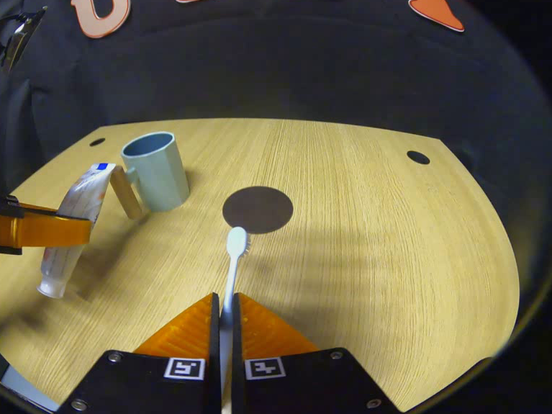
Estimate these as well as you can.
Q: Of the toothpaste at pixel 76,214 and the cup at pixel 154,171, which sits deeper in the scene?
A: The cup
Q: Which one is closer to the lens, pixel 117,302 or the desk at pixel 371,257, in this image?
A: Pixel 117,302
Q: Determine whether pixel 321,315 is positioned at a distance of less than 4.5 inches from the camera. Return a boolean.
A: False
